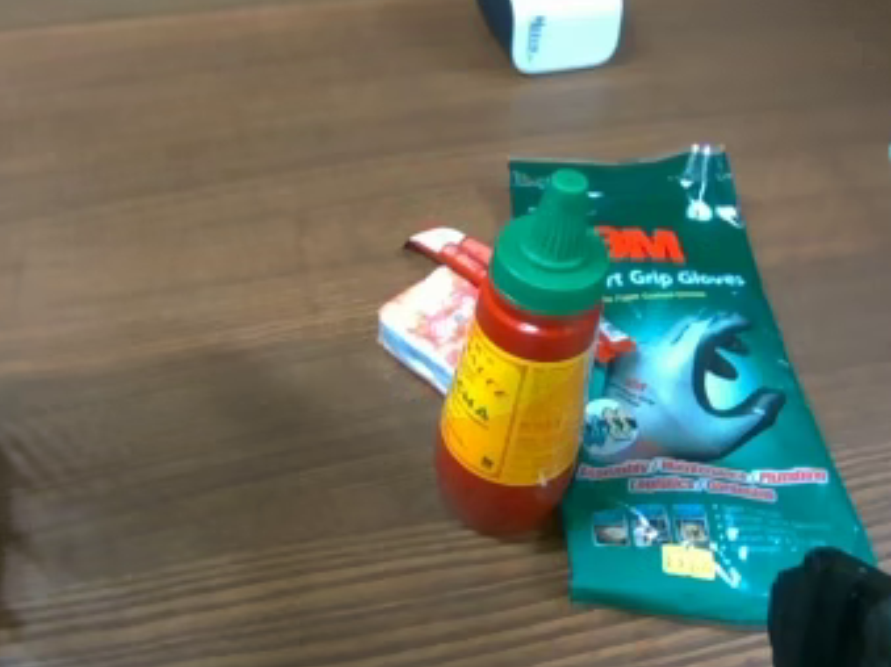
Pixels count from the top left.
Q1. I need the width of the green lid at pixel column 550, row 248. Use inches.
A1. Approximately 1.4 inches.

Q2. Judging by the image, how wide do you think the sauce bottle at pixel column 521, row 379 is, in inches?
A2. Approximately 1.7 inches.

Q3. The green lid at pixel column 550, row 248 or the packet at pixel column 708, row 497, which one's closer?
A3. The green lid.

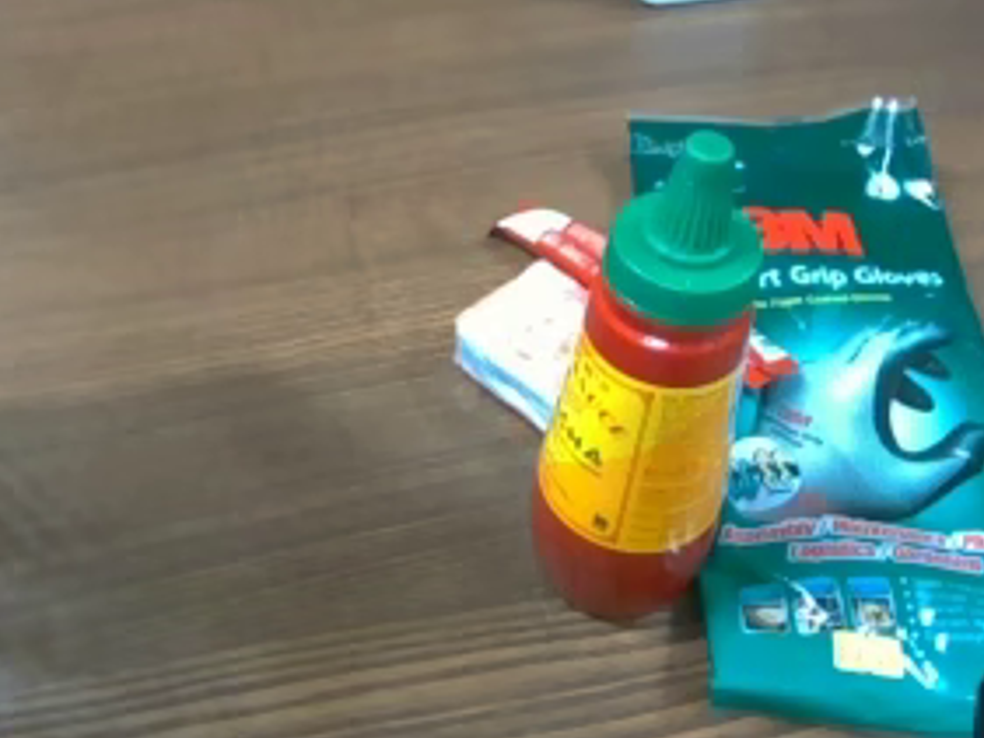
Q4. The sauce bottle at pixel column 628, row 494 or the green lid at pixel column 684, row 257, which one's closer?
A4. The green lid.

